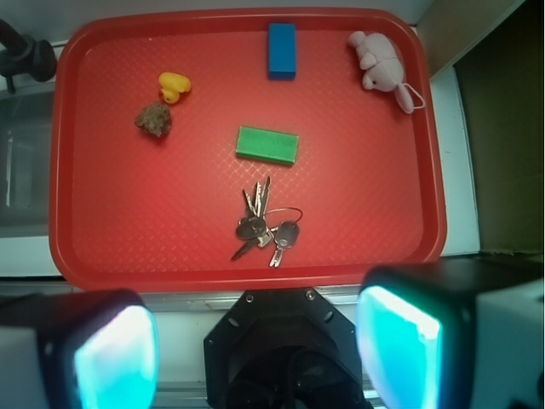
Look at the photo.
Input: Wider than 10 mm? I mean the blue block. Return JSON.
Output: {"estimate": true}
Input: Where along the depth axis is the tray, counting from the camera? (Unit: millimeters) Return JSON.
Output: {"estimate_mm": 283}
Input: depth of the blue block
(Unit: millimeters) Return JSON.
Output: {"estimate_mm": 298}
